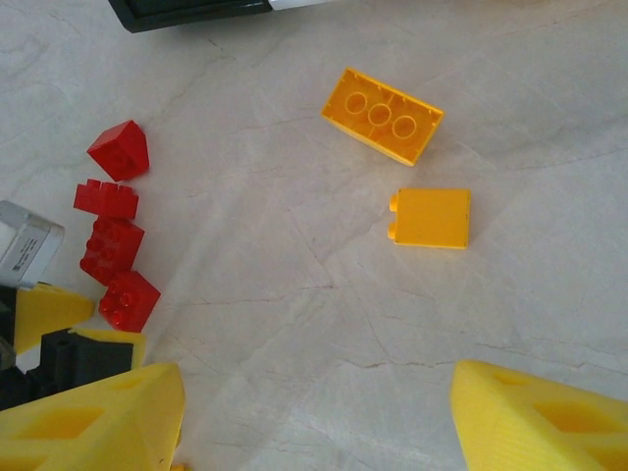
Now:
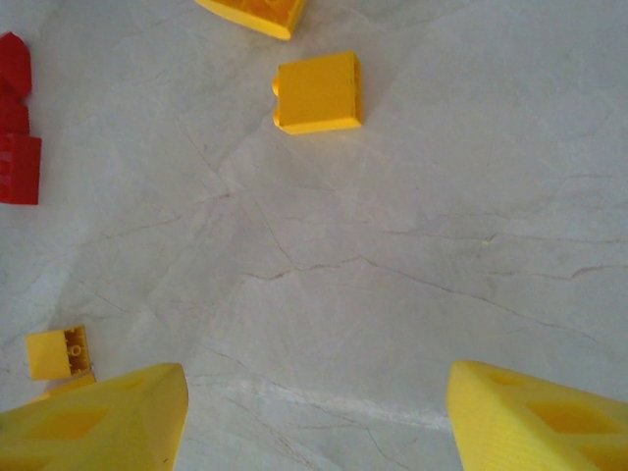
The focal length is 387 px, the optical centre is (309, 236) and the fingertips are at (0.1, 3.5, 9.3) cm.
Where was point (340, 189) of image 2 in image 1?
[441, 300]
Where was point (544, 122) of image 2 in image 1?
out of view
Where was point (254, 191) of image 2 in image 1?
[358, 287]
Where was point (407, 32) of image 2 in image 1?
[515, 175]
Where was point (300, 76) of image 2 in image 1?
[419, 202]
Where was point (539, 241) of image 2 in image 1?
[624, 376]
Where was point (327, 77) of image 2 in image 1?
[444, 208]
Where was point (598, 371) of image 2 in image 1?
out of view
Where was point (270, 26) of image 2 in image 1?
[395, 156]
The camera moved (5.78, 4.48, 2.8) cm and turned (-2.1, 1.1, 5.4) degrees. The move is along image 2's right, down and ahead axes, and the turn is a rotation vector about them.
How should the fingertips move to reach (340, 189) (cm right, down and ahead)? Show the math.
Match in image 1: (441, 300)
Lens distortion: small
Without the rotation = (441, 300) rotated by (2.1, -1.1, -5.4) degrees = (437, 273)
Parallax in x = 437 - 340 = 97 px
Pixels from centre = 437 - 309 = 128 px
Depth = (focal length * move right - pixels from centre * move ahead) / parallax = (387 * 5.78 - 128 * 2.8) / 97 = (2236.86 - 358.4) / 97 = 1878.46 / 97 = 19.4 cm
Right of the camera = (x - centre x) * depth / focal length = (340 - 309) * 19.4 / 387 = 1.6 cm
Down from the camera = (y - centre y) * depth / focal length = (189 - 236) * 19.4 / 387 = -2.4 cm
Offset = (right, down, depth) - fingertips = (1.6, -2.4, 19.4) - (0.1, 3.5, 9.3) = (1.5, -5.9, 10.1) cm
Between the fingers? no
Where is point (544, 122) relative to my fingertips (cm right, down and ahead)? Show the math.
Match in image 1: out of view, so can't triangulate
Depth ~ 16.1 cm
Right of the camera = (x - centre x) * depth / focal length = (544 - 309) * 16.1 / 387 = 9.8 cm
Down from the camera = (y - centre y) * depth / focal length = (122 - 236) * 16.1 / 387 = -4.7 cm
Offset = (right, down, depth) - fingertips = (9.8, -4.7, 16.1) - (0.1, 3.5, 9.3) = (9.7, -8.2, 6.8) cm
Between the fingers? no
